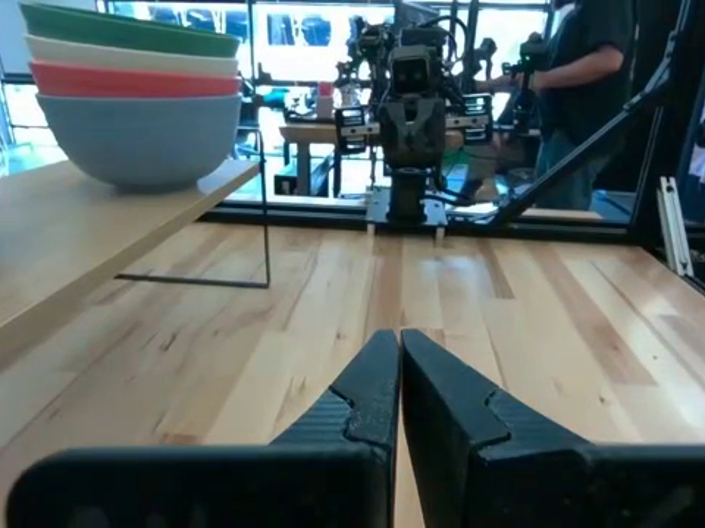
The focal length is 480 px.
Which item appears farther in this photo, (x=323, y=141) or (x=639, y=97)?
(x=323, y=141)

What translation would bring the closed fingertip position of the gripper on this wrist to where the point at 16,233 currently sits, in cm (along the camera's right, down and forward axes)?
(-21.1, -3.8, 17.3)

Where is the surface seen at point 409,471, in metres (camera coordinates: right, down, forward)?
(0.039, 0.145, 0.328)

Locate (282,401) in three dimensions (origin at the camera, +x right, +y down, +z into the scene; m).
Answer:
(-0.057, 0.113, 0.391)

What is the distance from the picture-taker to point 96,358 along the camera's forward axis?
0.429 meters

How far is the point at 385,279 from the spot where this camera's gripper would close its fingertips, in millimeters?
498

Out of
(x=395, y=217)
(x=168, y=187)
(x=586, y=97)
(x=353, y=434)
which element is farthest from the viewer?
(x=586, y=97)

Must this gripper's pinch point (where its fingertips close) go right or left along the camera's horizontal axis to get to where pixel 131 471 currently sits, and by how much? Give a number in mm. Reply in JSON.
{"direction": "left", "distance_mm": 27}

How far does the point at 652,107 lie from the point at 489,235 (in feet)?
0.930

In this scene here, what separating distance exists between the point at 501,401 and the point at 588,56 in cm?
227.0

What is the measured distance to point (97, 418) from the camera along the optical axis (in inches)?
14.12

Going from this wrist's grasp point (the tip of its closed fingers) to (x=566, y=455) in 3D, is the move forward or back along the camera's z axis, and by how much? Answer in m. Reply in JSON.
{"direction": "back", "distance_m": 0.070}

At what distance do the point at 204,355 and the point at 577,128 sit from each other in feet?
6.841

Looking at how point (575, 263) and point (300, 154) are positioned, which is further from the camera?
point (300, 154)

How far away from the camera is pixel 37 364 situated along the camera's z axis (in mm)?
417

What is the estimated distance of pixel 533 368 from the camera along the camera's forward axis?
437 millimetres

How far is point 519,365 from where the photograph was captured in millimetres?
438

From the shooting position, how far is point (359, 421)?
0.064 meters

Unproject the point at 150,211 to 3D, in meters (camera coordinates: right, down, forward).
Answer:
(-0.142, -0.037, 0.335)

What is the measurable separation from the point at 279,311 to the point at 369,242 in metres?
0.251

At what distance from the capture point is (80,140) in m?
0.344

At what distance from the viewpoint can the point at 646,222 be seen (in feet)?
2.363

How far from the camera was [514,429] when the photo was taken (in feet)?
0.202

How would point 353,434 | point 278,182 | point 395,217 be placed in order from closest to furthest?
point 353,434 < point 395,217 < point 278,182

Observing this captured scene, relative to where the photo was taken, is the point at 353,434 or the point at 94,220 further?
the point at 94,220

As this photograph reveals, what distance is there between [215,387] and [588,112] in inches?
83.30

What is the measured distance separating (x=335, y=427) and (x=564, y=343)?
467 mm
